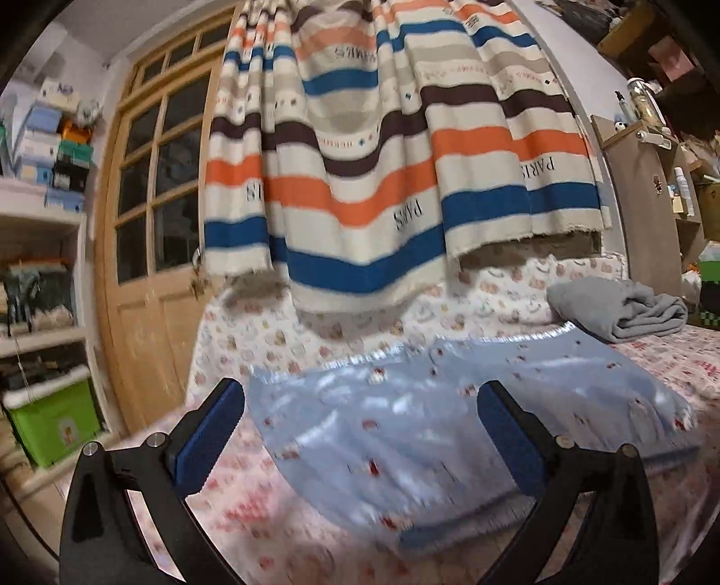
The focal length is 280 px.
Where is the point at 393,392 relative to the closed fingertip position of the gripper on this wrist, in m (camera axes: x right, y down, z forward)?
(0.042, 0.072, 0.179)

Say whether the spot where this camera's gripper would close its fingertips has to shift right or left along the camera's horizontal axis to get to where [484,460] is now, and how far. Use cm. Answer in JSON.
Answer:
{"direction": "right", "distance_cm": 8.4}

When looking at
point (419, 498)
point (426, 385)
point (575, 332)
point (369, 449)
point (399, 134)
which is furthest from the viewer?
point (399, 134)

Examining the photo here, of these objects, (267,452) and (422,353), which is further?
(422,353)

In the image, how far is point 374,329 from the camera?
0.573 metres

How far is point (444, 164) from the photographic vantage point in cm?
45.7

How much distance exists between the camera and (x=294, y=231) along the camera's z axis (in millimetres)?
492

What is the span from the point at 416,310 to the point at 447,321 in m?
0.070

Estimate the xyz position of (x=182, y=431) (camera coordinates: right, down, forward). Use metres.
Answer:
(-0.054, 0.040, 0.065)

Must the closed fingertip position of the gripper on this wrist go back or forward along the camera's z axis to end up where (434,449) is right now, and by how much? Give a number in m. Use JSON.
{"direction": "forward", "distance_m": 0.044}

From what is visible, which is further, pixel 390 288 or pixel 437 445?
pixel 390 288

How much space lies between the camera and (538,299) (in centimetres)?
53.9

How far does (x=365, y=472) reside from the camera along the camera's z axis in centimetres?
16.9

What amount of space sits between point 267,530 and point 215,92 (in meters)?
1.158

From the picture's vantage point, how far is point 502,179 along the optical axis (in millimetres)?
466

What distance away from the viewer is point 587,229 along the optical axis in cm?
46.3

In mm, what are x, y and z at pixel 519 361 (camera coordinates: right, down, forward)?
(238, 90, 353)

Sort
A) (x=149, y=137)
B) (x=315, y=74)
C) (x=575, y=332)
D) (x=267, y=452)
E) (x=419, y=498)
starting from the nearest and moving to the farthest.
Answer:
(x=419, y=498), (x=267, y=452), (x=575, y=332), (x=315, y=74), (x=149, y=137)

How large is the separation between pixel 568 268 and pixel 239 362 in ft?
2.702

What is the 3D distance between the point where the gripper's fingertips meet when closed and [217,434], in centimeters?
7.2

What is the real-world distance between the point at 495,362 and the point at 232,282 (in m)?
0.650

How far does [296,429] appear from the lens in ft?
0.805

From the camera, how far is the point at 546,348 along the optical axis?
38.3 centimetres

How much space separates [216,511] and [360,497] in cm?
11.1

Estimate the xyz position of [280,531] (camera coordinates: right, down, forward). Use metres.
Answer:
(-0.050, 0.149, 0.127)

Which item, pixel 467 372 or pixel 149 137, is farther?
pixel 149 137

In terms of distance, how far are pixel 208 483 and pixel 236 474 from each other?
0.028 meters
